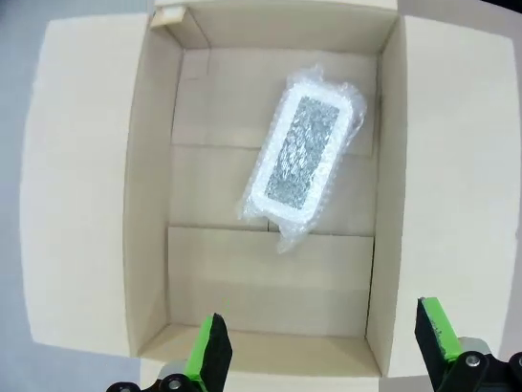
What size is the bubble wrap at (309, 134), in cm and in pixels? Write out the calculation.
Physical span ~ 15.4 cm
Edges: (270, 220), (333, 84)
Span in the image = sqrt((333 - 270)**2 + (220 - 84)**2) = 150 px
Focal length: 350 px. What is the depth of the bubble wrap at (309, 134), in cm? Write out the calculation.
Depth = focal length * physical span / span in the image = 350 * 15.4 / 150 = 35.9 cm
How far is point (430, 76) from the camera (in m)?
0.282
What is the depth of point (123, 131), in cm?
28.7
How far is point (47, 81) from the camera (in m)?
0.261
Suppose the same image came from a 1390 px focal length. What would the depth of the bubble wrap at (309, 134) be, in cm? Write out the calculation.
Depth = focal length * physical span / span in the image = 1390 * 15.4 / 150 = 142.7 cm
